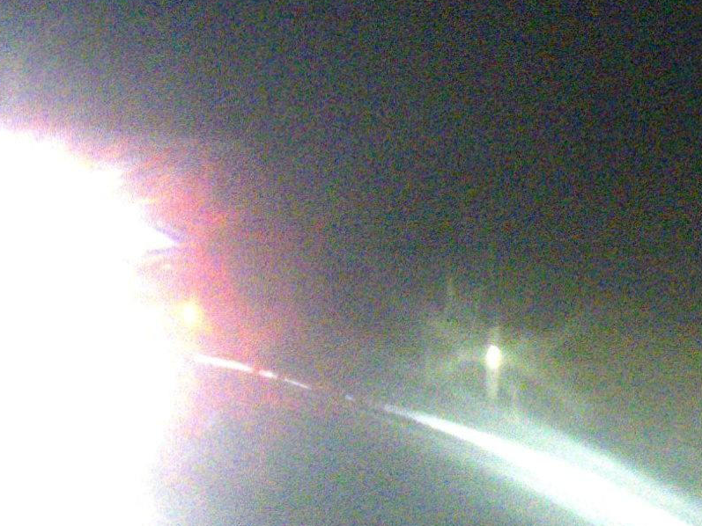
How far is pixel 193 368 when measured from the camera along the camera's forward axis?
49857 mm

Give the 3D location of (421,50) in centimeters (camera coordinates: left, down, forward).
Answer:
(-128, -382, 5468)

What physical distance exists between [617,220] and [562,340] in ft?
21.0

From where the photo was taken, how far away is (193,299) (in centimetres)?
4984

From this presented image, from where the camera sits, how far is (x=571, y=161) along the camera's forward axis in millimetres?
50613

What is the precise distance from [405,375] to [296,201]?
27870 mm

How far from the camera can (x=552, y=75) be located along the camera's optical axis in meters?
50.9

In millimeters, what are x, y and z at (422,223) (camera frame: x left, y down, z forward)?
(-1442, -784, 61365)

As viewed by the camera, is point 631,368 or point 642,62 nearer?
point 631,368

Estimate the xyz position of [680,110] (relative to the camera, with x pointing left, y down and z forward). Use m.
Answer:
(-4.55, -2.10, 41.56)

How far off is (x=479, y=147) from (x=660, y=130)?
1199 centimetres

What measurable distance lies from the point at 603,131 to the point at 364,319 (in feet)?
37.0

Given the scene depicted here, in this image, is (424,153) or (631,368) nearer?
(631,368)

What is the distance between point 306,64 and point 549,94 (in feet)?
69.0

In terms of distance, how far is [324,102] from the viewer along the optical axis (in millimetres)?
73233

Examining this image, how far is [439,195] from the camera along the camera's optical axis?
6117 cm

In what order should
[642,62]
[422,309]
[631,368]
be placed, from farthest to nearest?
[422,309] → [642,62] → [631,368]

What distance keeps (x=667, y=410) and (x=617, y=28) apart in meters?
16.9

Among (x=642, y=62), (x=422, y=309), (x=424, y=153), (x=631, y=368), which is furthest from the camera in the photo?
(x=424, y=153)

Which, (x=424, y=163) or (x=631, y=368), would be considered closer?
(x=631, y=368)

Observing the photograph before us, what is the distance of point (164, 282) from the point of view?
49.9 m

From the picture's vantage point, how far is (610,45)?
49.4 m

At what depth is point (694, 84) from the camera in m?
42.5
